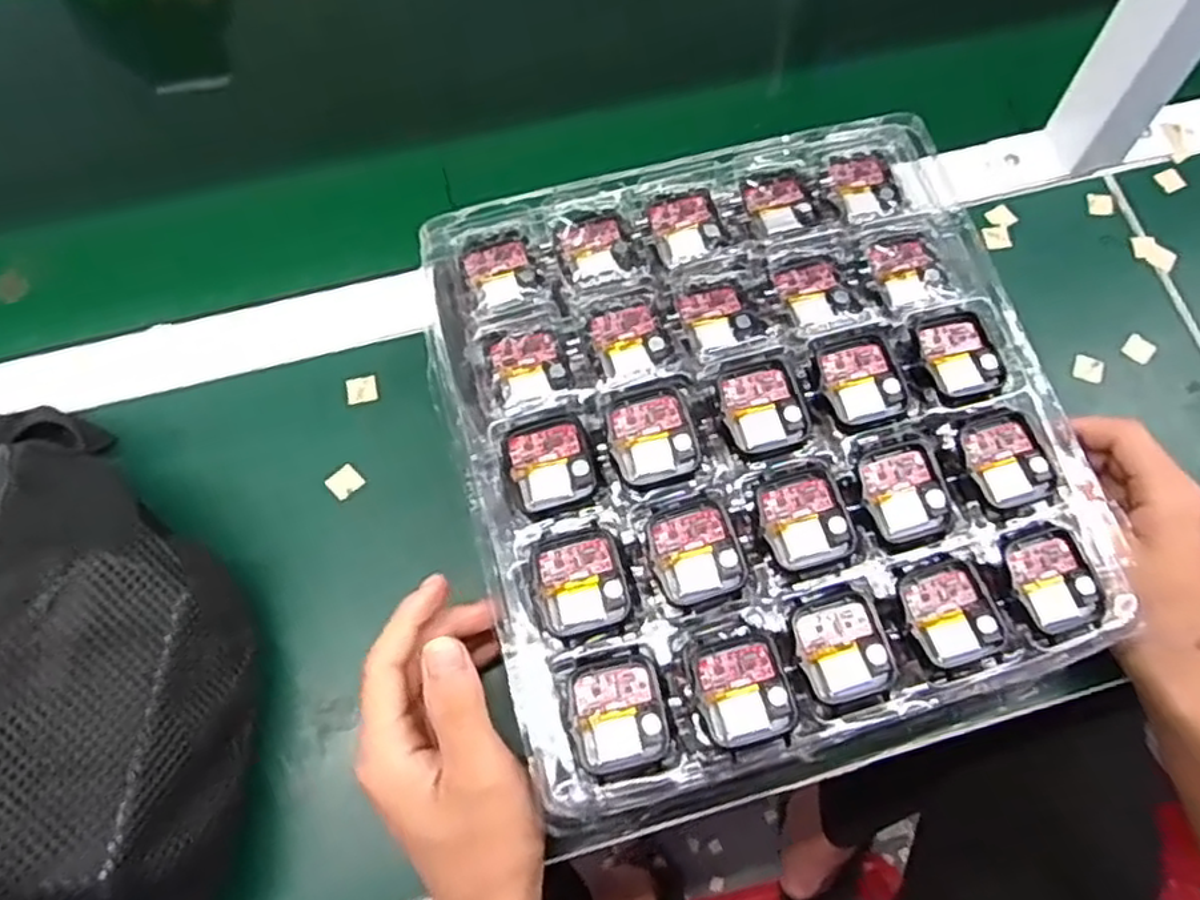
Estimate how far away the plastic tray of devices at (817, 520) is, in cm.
38.7
